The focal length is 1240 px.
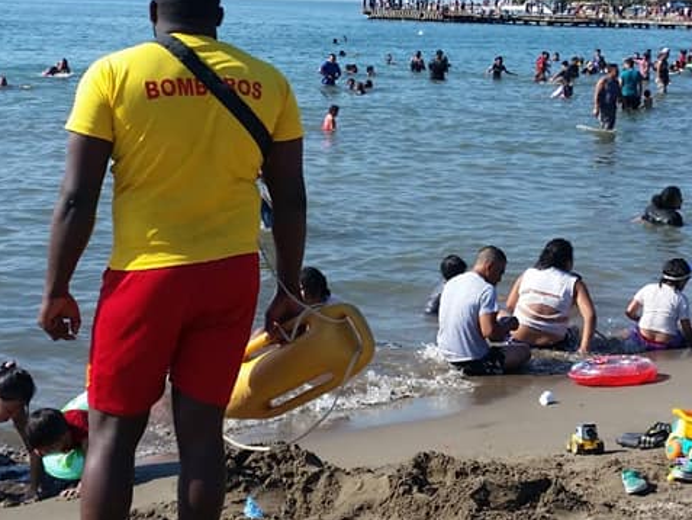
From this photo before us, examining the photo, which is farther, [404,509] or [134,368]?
[404,509]

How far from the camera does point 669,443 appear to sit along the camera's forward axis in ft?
18.5

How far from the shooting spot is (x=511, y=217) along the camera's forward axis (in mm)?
14942

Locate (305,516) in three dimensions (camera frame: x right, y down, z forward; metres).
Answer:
(-0.15, 0.98, 4.82)

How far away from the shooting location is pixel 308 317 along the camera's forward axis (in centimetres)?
392

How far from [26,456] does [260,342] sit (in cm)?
316

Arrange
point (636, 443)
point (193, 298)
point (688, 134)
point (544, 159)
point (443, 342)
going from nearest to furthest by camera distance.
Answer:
1. point (193, 298)
2. point (636, 443)
3. point (443, 342)
4. point (544, 159)
5. point (688, 134)

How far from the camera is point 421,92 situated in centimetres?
3568

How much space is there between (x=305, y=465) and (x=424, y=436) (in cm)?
187

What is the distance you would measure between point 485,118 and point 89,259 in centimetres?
1749

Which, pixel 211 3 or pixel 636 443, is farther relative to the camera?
pixel 636 443

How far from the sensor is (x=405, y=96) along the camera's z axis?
111 ft

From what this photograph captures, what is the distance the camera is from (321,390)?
13.1 feet

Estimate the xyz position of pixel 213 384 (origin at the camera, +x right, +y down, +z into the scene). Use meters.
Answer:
(-0.36, 0.34, 3.46)

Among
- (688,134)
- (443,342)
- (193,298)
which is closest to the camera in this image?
(193,298)

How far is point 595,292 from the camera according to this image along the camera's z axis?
36.4ft

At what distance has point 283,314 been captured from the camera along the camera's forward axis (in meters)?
3.88

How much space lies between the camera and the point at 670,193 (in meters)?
13.9

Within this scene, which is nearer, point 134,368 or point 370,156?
point 134,368

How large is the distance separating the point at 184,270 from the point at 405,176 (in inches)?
601

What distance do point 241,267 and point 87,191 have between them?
460mm

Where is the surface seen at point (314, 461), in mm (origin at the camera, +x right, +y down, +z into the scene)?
(-134, 866, 5435)

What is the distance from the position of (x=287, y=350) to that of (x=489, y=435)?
10.6 ft
